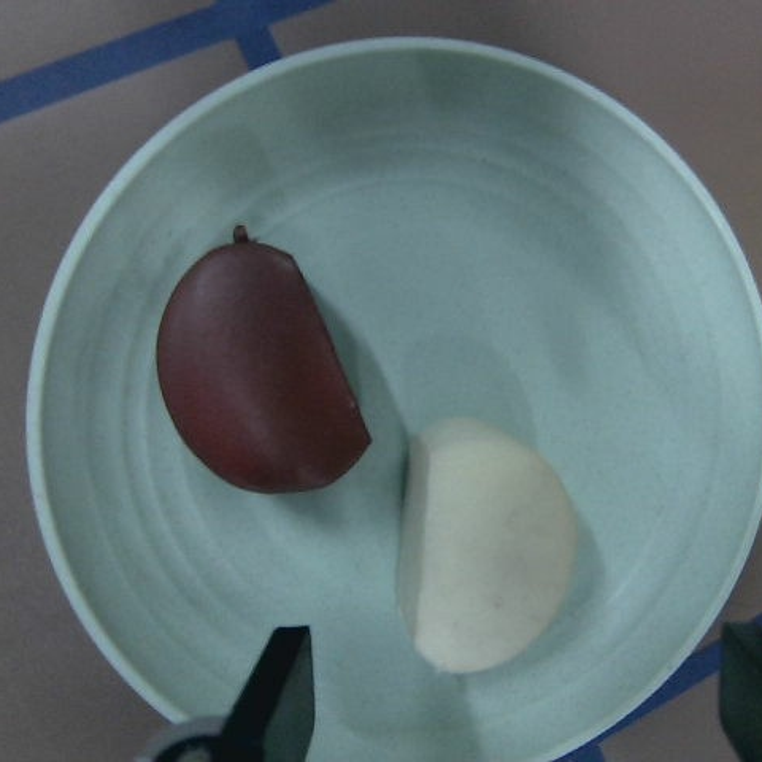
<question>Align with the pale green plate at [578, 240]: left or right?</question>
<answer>right</answer>
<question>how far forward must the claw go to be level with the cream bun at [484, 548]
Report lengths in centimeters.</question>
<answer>2.4</answer>
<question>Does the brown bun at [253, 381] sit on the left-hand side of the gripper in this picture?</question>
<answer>Yes.</answer>
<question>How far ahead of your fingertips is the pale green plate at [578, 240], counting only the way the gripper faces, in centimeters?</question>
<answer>6.8</answer>
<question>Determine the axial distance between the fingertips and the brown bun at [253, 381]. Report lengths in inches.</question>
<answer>0.4</answer>
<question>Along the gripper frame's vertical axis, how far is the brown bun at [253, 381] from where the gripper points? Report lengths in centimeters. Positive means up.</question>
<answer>5.7</answer>
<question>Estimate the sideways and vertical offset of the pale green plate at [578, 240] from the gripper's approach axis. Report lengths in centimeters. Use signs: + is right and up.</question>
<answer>[2.4, 9.4]</answer>
